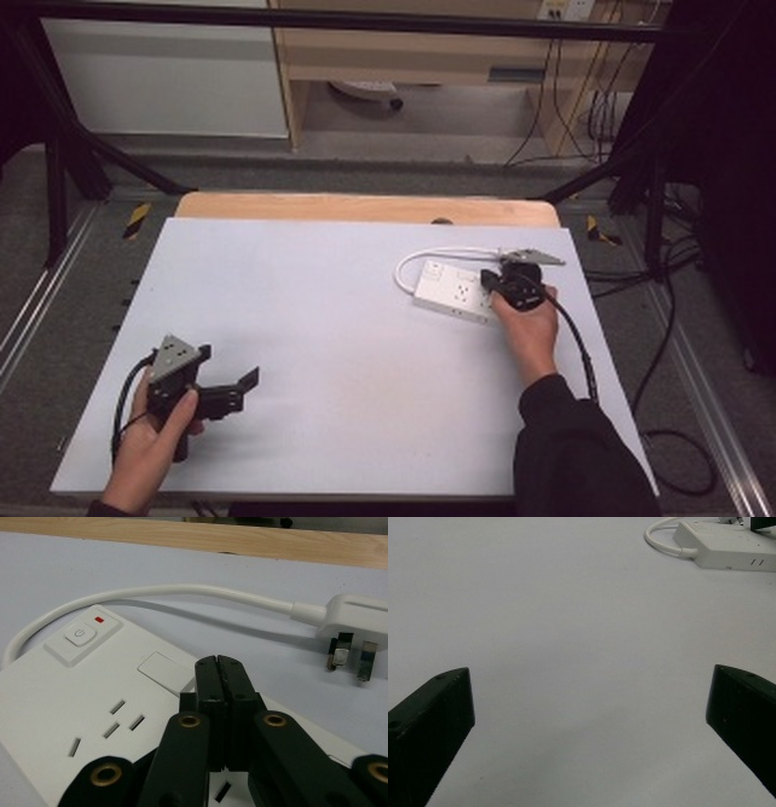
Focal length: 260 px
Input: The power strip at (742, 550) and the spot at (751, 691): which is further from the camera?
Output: The power strip at (742, 550), it's more distant.
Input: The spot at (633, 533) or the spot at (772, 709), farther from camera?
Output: The spot at (633, 533) sits farther back.
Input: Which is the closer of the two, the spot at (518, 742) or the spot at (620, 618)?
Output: The spot at (518, 742), I think.
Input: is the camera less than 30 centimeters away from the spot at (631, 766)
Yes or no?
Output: Yes.
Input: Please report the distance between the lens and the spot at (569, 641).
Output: It's 20.8 centimeters away.
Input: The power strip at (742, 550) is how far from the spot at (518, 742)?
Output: Approximately 35.4 centimeters.
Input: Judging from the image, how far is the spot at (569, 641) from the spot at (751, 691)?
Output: ~14.5 centimeters
